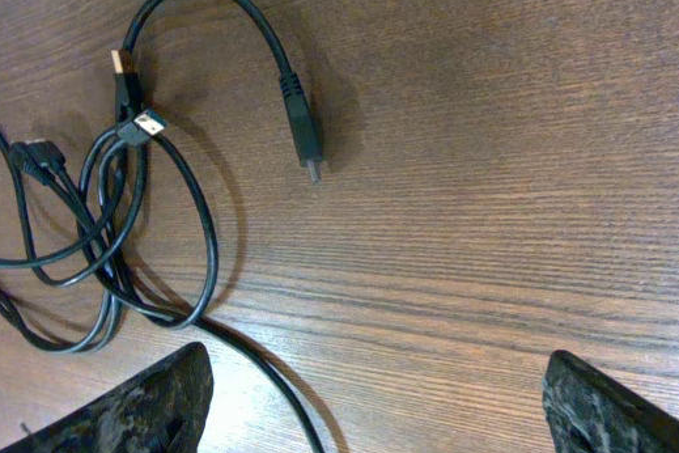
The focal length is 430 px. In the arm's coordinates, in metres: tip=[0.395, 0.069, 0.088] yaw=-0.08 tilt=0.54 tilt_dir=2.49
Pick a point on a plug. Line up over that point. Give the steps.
Plug: at (301, 122)
Going straight down, the gripper lands at: (485, 271)
Gap right in the image: about -0.085 m
Gap up in the image: about 0.064 m
Image right, in the arm's axes = (cos(yaw), sin(yaw)) = (cos(-0.08), sin(-0.08)) = (0.997, -0.080)
Image up, in the arm's axes = (-sin(yaw), cos(yaw)) = (0.080, 0.997)
Move = gap right * image right + gap up * image up = -0.085 * (0.997, -0.080) + 0.064 * (0.080, 0.997) = (-0.080, 0.071) m
Goal = tip + move = (0.395, 0.069) + (-0.080, 0.071) = (0.315, 0.140) m
Distance to move = sqrt((-0.080)^2 + 0.071^2) = 0.107 m
Already lined up (within 0.02 m)? 0.107 >= 0.02, so no
